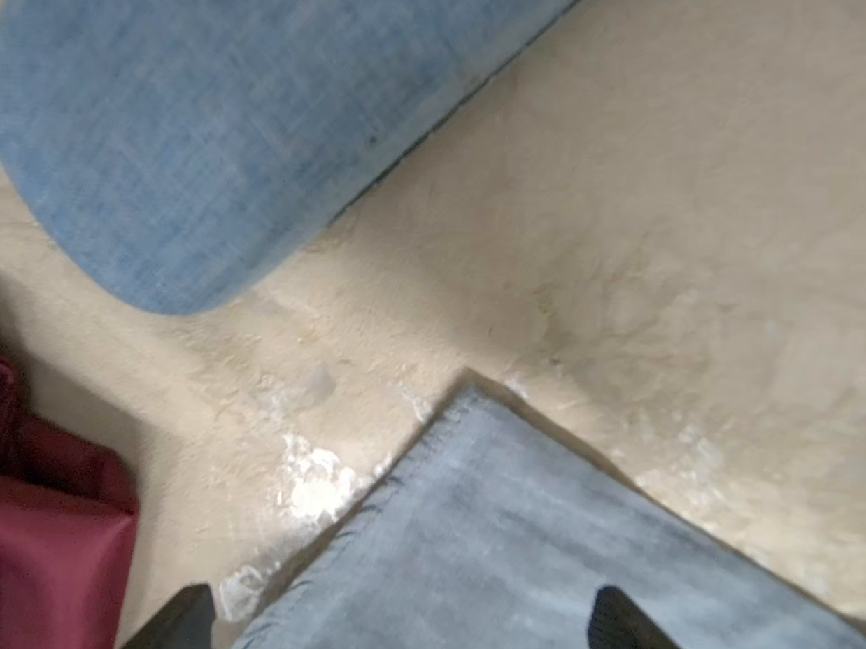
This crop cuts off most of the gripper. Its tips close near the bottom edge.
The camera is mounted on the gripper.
1. I'd like to know the vertical offset, gripper frame, from my fingers' line to the blue-grey oblong case at 226,106. [m] Return JSON. Use signs: + is down.
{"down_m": -0.086}
2. Would moving the gripper 0.04 m in its pointing direction leave it still before the blue-grey oblong case at 226,106? Return JSON.
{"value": false}
